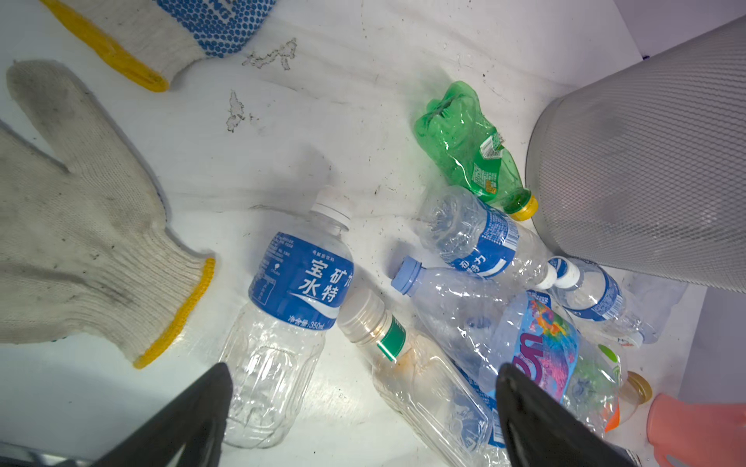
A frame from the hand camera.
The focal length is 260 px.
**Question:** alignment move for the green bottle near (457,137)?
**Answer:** Right by 8.5 centimetres; up by 5.2 centimetres

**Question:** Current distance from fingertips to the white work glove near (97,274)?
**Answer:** 18.5 centimetres

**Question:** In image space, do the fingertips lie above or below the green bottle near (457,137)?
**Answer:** Below

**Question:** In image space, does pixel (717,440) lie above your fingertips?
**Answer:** No

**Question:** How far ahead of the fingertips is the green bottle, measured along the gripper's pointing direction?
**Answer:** 18.3 centimetres

